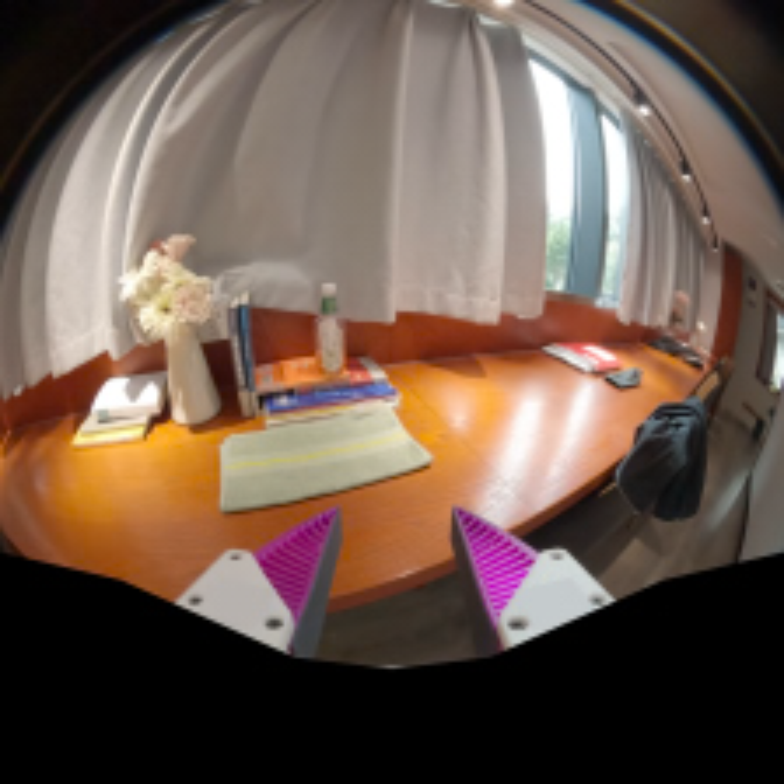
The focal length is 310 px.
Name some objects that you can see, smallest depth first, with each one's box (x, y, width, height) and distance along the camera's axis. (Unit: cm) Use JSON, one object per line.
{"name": "white flower bouquet", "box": [119, 234, 95, 106], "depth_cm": 42.1}
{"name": "green striped placemat", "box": [220, 406, 210, 105], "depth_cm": 48.6}
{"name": "book", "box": [228, 294, 28, 122], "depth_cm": 52.8}
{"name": "book", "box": [238, 294, 21, 122], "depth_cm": 54.0}
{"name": "white flower vase", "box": [164, 326, 56, 101], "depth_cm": 55.1}
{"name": "book", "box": [262, 382, 137, 34], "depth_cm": 61.3}
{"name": "clear plastic bottle", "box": [315, 284, 31, 90], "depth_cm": 63.0}
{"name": "book", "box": [256, 357, 132, 39], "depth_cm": 69.1}
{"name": "black wallet", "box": [606, 368, 38, 20], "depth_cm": 86.1}
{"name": "book", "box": [542, 343, 78, 31], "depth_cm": 96.8}

